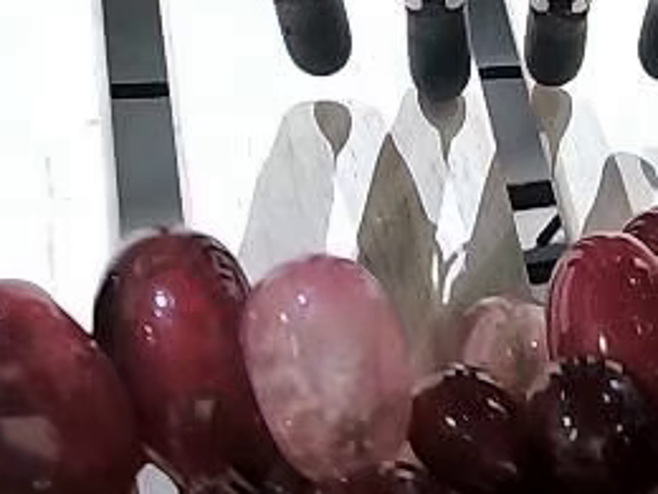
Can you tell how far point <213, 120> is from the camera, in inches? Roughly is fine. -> 6 in.
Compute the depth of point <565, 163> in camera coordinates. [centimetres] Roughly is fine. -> 16 cm.
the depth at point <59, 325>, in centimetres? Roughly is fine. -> 9 cm.
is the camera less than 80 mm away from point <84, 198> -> No.
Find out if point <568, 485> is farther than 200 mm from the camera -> No.
